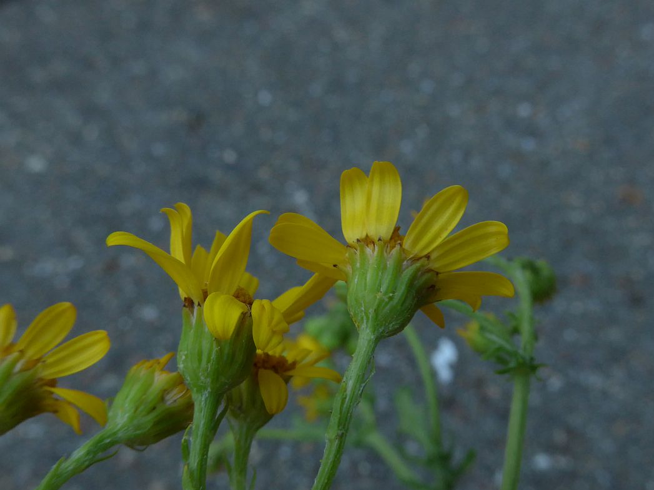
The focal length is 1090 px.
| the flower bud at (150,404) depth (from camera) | 10 centimetres |
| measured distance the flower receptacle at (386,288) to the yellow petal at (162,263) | 2 centimetres |
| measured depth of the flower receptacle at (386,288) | 9 centimetres |
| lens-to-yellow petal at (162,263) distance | 9 centimetres |
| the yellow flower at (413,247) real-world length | 2 centimetres |
